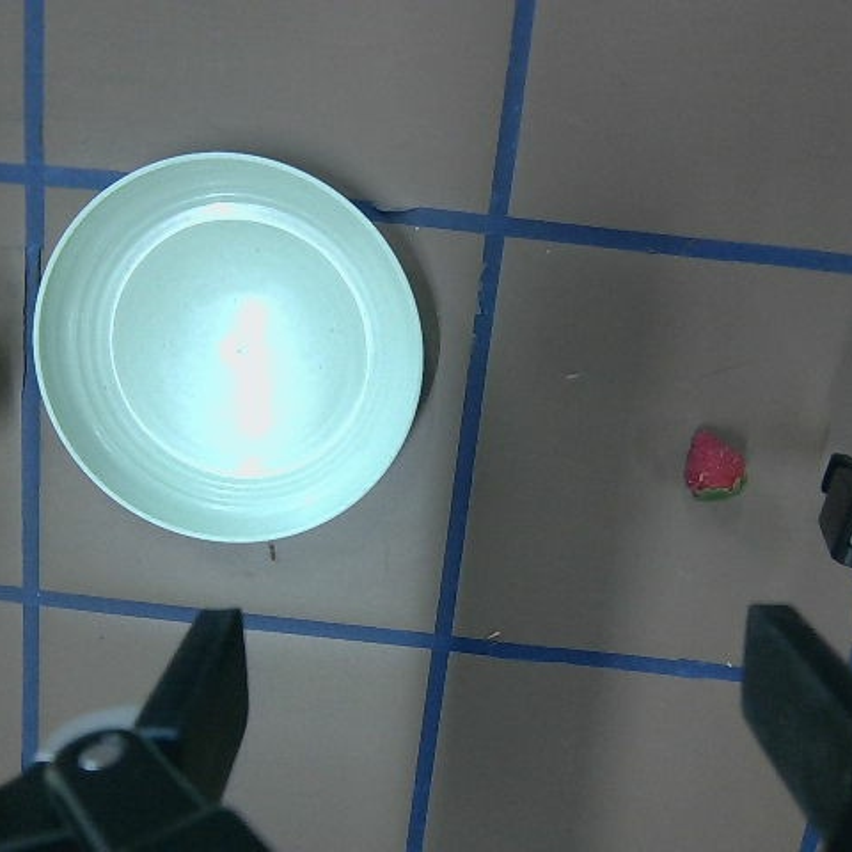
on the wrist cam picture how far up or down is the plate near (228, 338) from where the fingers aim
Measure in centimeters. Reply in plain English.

It's 2.5 centimetres up.

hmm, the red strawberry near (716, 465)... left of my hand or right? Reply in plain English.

Should be right.

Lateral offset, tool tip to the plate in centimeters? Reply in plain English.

For the plate: 12.6 centimetres to the left.

